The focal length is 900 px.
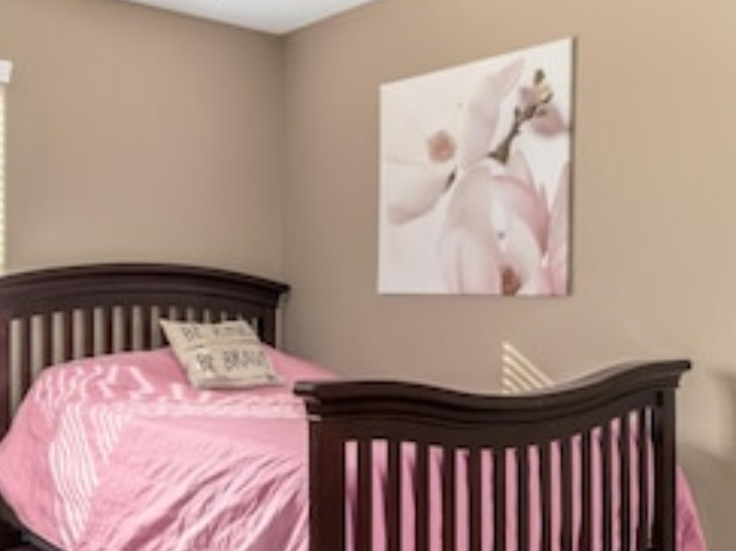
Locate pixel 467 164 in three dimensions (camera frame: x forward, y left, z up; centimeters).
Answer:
(374, -37, 44)

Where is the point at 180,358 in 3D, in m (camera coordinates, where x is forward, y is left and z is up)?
(3.66, 0.79, -0.35)

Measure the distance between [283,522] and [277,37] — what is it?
10.2 ft

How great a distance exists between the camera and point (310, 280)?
175 inches

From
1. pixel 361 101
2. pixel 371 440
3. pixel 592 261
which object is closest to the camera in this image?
pixel 371 440

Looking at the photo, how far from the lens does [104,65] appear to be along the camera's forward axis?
3901mm

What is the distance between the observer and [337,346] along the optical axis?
14.1 ft

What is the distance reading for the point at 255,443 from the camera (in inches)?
95.5

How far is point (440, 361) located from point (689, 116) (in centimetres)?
132

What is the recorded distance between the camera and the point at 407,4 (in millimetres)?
4016

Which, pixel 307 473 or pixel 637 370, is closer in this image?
pixel 307 473

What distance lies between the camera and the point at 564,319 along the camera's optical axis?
3.45 meters

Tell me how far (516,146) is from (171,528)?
1973 millimetres

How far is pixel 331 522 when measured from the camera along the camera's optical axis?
199 cm

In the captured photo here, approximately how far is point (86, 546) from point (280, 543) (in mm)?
942

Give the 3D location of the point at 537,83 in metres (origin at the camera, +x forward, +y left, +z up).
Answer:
(3.52, -0.59, 0.71)

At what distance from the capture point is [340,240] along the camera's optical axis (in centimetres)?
431

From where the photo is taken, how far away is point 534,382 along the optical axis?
11.6 ft

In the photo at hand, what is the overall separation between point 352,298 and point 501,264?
2.79 feet

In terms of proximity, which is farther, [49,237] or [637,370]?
[49,237]

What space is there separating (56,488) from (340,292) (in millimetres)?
1716

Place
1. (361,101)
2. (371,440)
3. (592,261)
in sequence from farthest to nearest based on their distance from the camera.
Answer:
(361,101) → (592,261) → (371,440)

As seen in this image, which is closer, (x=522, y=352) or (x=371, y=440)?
(x=371, y=440)
